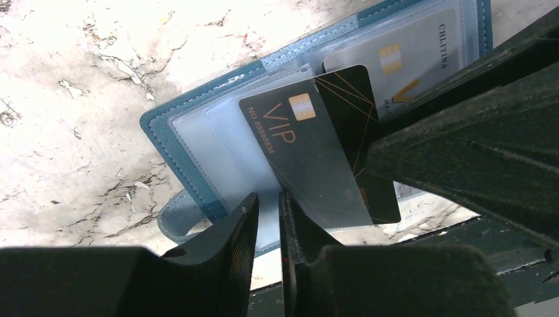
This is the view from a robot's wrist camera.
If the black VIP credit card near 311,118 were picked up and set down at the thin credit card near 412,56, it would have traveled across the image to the right.
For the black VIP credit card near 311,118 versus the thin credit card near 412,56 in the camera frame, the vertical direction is down.
